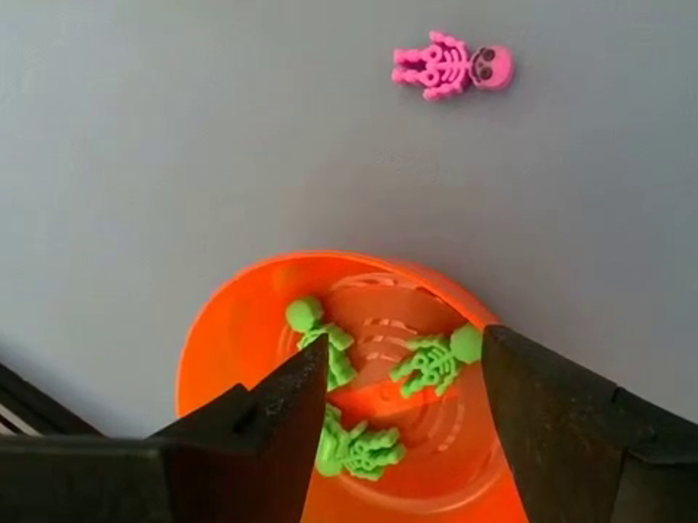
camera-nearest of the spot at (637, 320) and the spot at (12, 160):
the spot at (637, 320)
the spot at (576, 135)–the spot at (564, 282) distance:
4.4cm
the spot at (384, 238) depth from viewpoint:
16.6cm
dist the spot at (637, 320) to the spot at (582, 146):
5.4cm
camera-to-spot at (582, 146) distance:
13.5cm
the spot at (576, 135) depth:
13.5cm
